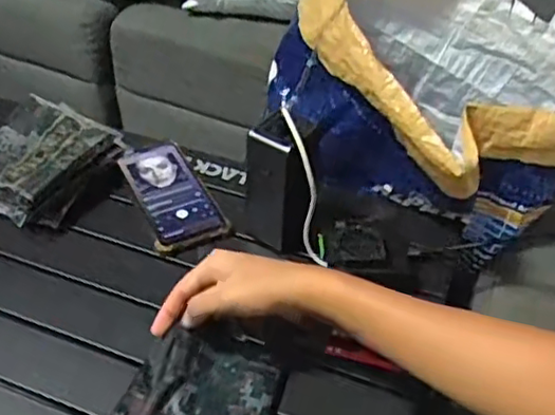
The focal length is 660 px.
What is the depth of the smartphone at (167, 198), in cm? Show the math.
Edges: (151, 147), (196, 246)
True size parallel to the image plane ≈ 11.6 cm
Size in pixels = √((196 − 151)² + (246 − 147)²) = 109 px
Depth = focal length × true size ÷ size in pixels = 660 × 11.6 ÷ 109 = 70.2 cm
